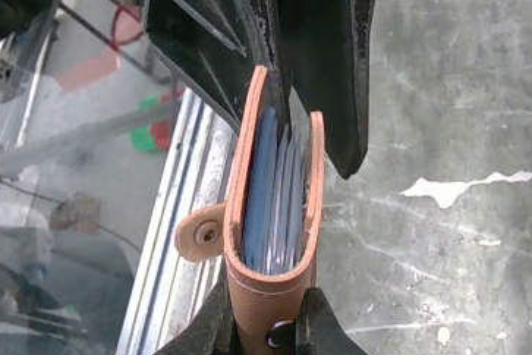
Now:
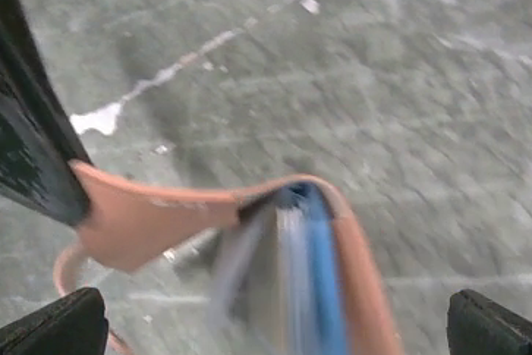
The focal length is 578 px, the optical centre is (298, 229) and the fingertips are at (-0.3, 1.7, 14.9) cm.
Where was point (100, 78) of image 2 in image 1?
[460, 156]
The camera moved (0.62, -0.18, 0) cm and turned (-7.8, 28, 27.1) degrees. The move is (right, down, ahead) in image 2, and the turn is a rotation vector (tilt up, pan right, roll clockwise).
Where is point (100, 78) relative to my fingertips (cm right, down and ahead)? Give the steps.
In image 1: (460, 156)
Lens distortion: small, but the shift is too small to rely on once the turn is undone
Depth ≈ 31.3 cm
Right of the camera = (x - centre x) · depth / focal length = (100 - 298) · 31.3 / 578 = -10.7 cm
Down from the camera = (y - centre y) · depth / focal length = (78 - 229) · 31.3 / 578 = -8.2 cm
Offset = (right, down, depth) - fingertips = (-10.7, -8.2, 31.3) - (-0.3, 1.7, 14.9) = (-10.4, -9.9, 16.4) cm
Between the fingers? no
